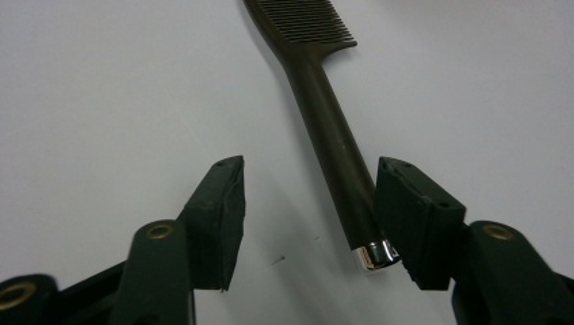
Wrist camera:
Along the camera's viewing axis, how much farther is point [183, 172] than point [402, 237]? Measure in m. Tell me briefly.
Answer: My estimate is 0.057 metres.
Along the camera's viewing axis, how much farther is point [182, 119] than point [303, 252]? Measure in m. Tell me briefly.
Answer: My estimate is 0.020 metres.
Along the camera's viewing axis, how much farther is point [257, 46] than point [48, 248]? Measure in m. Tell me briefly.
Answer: My estimate is 0.046 metres.
